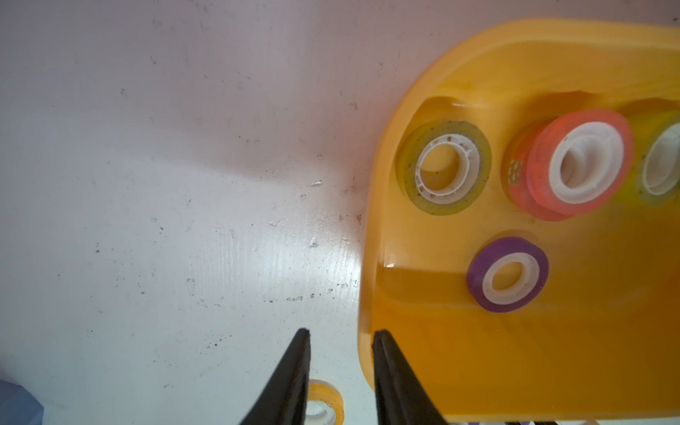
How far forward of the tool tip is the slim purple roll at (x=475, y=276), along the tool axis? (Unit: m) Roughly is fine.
Roughly 0.07 m.

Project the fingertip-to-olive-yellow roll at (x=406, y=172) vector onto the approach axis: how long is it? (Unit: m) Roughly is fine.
Roughly 0.07 m.

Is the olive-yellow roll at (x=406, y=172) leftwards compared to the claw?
Nope.

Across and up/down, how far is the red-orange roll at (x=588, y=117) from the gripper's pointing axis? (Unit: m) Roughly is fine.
Right 0.13 m / up 0.07 m.

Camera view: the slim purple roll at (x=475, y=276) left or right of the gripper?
Right.

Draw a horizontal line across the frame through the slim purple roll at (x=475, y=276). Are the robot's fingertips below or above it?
Below.

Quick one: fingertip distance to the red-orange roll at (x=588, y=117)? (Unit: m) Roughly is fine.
Roughly 0.16 m.

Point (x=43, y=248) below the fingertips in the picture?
Nope.

